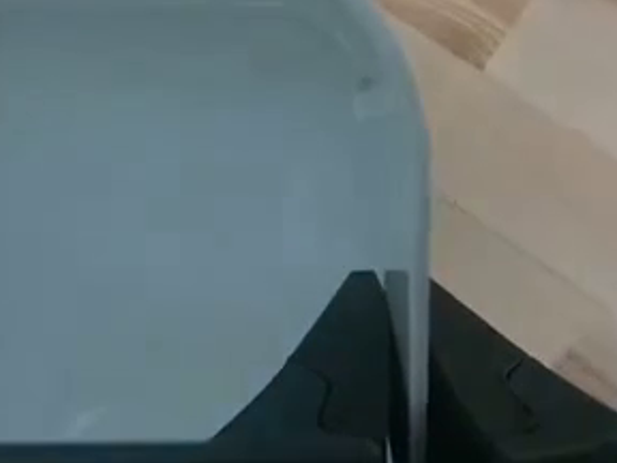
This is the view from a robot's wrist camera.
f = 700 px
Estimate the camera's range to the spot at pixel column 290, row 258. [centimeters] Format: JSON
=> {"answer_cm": 14.9}
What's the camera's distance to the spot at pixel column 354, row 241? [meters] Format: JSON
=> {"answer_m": 0.146}
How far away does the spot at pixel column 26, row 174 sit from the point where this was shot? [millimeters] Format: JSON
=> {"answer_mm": 151}
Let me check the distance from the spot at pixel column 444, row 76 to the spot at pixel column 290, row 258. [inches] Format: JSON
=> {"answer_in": 4.3}
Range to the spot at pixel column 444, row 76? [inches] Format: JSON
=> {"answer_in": 8.9}
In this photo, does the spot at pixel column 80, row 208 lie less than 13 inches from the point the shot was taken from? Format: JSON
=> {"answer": true}
